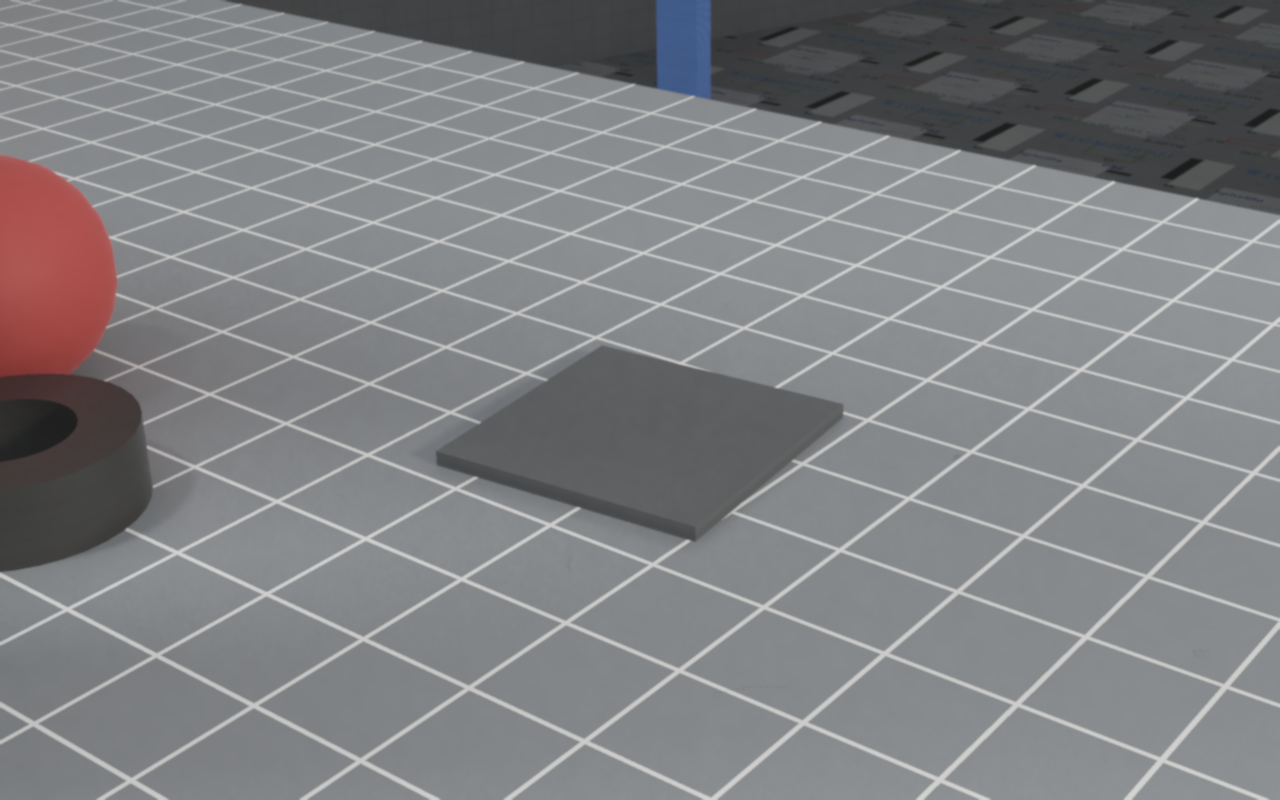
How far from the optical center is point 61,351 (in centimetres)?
45.5

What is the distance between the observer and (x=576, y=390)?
1.518 ft

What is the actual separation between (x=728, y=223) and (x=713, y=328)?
0.269 ft

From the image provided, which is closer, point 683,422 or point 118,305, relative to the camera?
point 683,422

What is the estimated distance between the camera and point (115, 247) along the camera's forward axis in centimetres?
56.9

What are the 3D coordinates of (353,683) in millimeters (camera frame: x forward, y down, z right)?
(356, 54, -54)

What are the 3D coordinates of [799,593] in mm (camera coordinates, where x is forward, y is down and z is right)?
(382, 40, 33)

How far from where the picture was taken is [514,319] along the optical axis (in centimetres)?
51.4

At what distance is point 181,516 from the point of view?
41.6 centimetres

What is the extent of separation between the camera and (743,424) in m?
0.44

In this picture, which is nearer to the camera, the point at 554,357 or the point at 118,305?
the point at 554,357

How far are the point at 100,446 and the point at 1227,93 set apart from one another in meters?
3.04

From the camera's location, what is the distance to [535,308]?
52.0 centimetres

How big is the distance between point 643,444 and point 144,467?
0.371 feet

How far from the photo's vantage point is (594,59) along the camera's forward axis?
344.2cm

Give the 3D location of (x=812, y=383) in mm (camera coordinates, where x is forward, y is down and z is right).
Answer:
(473, -4, 44)

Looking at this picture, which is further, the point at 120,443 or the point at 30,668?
the point at 120,443

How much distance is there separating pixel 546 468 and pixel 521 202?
7.56 inches

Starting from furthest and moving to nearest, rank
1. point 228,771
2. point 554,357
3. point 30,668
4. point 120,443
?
point 554,357 > point 120,443 > point 30,668 > point 228,771

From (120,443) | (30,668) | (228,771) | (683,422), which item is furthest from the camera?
(683,422)

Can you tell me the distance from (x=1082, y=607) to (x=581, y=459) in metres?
0.12

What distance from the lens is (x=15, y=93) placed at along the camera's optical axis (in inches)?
28.47
